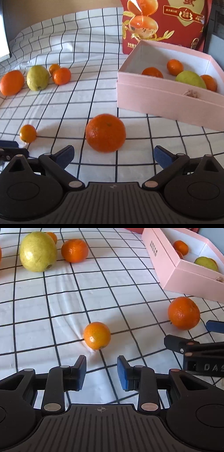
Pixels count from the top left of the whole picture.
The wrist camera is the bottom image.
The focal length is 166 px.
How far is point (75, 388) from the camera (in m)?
0.099
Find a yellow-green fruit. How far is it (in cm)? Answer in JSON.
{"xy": [38, 251], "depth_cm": 20.7}
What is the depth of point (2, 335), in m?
0.175
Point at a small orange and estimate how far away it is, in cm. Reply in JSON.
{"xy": [97, 335], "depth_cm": 17.2}
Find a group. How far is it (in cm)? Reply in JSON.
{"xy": [75, 250], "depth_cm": 24.7}
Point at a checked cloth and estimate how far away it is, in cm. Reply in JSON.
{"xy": [16, 315], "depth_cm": 19.4}
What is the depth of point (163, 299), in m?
0.260
